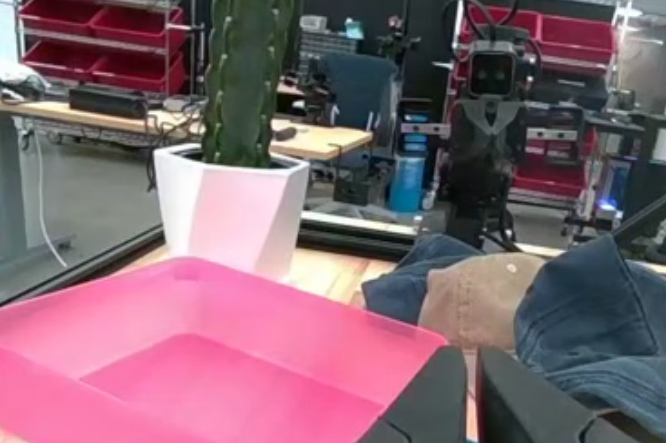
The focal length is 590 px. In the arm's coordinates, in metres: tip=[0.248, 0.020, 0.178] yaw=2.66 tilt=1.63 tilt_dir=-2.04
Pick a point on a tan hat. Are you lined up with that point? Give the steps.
Tan hat: at (476, 289)
Going straight down, the gripper lands: below the picture
Offset right in the picture: about 0.053 m
Offset up in the picture: about 0.388 m
Picture right, in the arm's axes = (cos(yaw), sin(yaw)) = (cos(2.66), sin(2.66)) = (-0.886, 0.463)
Picture up, in the arm's axes = (-sin(yaw), cos(yaw)) = (-0.463, -0.886)
Move = offset right * picture right + offset up * picture up = 0.053 * (-0.886, 0.463) + 0.388 * (-0.463, -0.886) = (-0.227, -0.319) m
Target = tip + move = (0.248, 0.020) + (-0.227, -0.319) = (0.021, -0.299) m
Length of the move = sqrt((-0.227)^2 + (-0.319)^2) = 0.392 m
Lined up (within 0.02 m)? 0.392 >= 0.02, so no
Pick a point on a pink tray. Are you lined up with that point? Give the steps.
Pink tray: at (182, 374)
Going straight down, the gripper lands: below the picture
Offset right in the picture: about -0.169 m
Offset up in the picture: about 0.310 m
Picture right, in the arm's axes = (cos(yaw), sin(yaw)) = (cos(2.66), sin(2.66)) = (-0.886, 0.463)
Picture up, in the arm's axes = (-sin(yaw), cos(yaw)) = (-0.463, -0.886)
Move = offset right * picture right + offset up * picture up = -0.169 * (-0.886, 0.463) + 0.310 * (-0.463, -0.886) = (0.006, -0.353) m
Target = tip + move = (0.248, 0.020) + (0.006, -0.353) = (0.254, -0.333) m
Length of the move = sqrt(0.006^2 + (-0.353)^2) = 0.353 m
Lined up (within 0.02 m)? 0.353 >= 0.02, so no
